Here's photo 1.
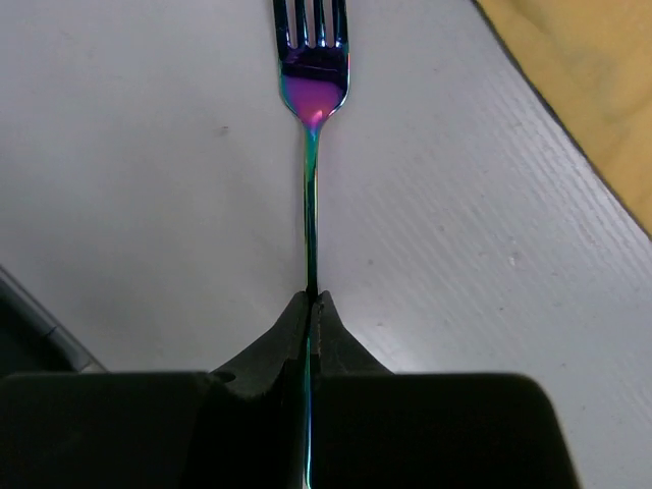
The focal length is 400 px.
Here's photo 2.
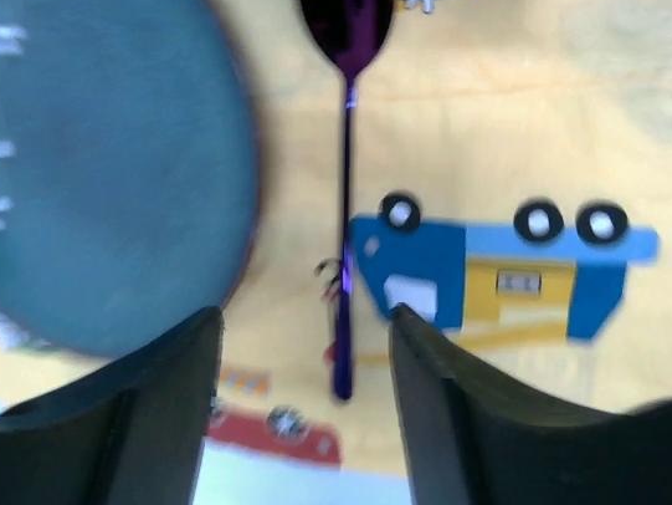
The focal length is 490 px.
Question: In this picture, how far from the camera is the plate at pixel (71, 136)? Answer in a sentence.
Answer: From the viewpoint of this photo, the plate at pixel (71, 136) is 23.2cm away.

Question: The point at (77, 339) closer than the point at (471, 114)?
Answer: No.

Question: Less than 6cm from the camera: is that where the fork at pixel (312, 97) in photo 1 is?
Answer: No.

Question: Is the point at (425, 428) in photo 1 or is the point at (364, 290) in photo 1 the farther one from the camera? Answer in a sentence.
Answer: Of the point at (425, 428) in photo 1 and the point at (364, 290) in photo 1, the more distant from the viewpoint is the point at (364, 290) in photo 1.

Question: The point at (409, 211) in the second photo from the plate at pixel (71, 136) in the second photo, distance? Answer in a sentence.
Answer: In the real scene, the point at (409, 211) in the second photo and the plate at pixel (71, 136) in the second photo are separated by 16.5cm, point to point.

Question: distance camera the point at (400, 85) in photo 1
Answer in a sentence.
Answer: The estimated depth of the point at (400, 85) in photo 1 from the camera is 13.2cm.

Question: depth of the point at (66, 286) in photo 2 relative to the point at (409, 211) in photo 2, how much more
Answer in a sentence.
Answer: The offset in depth of the point at (66, 286) in photo 2 relative to the point at (409, 211) in photo 2 is 5.2cm.

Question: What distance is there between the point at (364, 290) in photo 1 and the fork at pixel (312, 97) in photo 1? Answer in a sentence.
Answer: The actual distance between the point at (364, 290) in photo 1 and the fork at pixel (312, 97) in photo 1 is close to 7.2cm.

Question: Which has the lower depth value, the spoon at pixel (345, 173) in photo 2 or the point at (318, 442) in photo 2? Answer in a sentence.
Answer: Comparing how far the spoon at pixel (345, 173) in photo 2 and the point at (318, 442) in photo 2 are from the camera, the nearer is the spoon at pixel (345, 173) in photo 2.

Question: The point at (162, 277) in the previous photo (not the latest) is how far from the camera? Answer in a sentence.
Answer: Seen from the camera, the point at (162, 277) in the previous photo (not the latest) lies at a depth of 16.4cm.

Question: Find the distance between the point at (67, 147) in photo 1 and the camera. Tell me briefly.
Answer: The point at (67, 147) in photo 1 sits 15.3cm from the camera.

